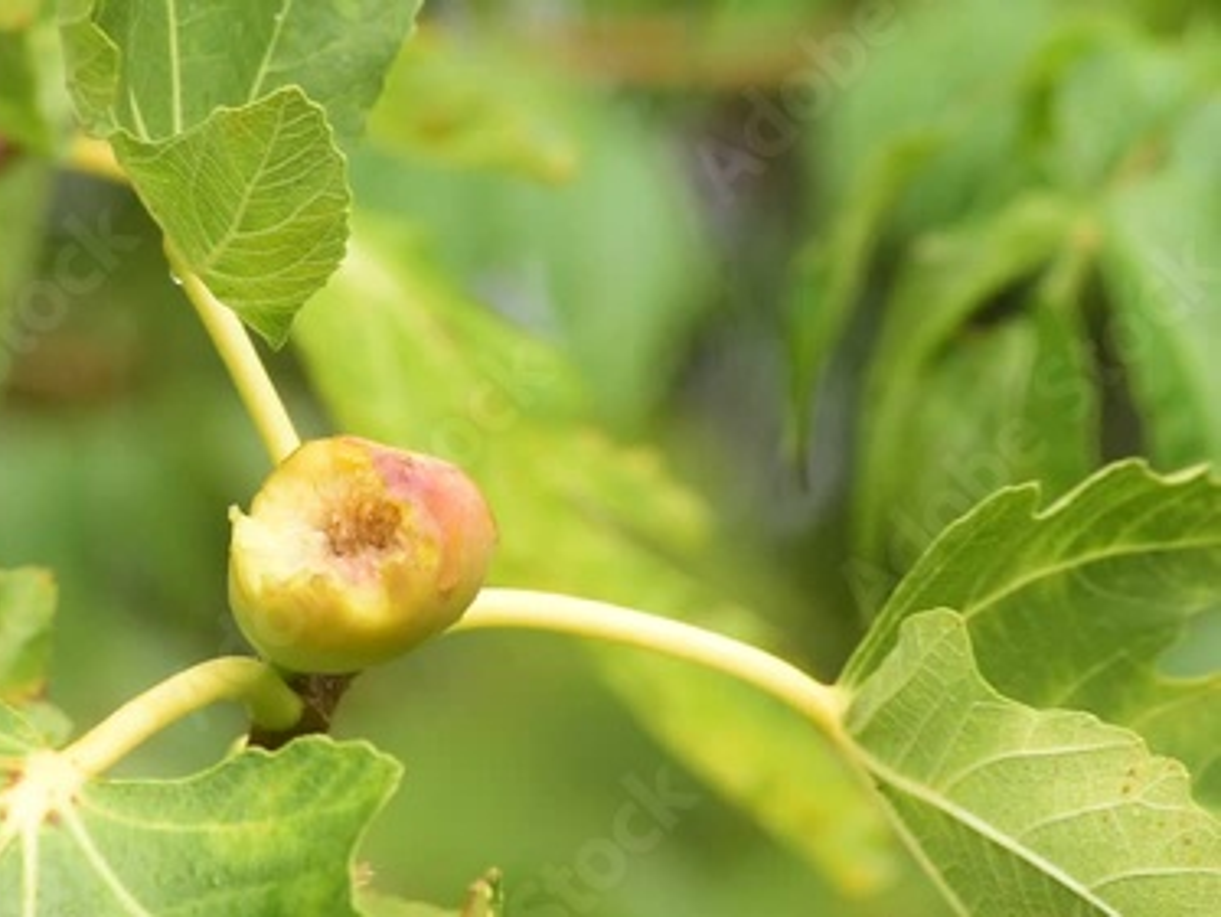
| range to the unripe fig | 553 millimetres |
| the unripe fig at (357, 556) distance from the point at (328, 184) | 53 millimetres |
| distance between the point at (1141, 706) and the point at (177, 177) | 181 millimetres |
| distance camera to the point at (177, 177) | 561 millimetres |
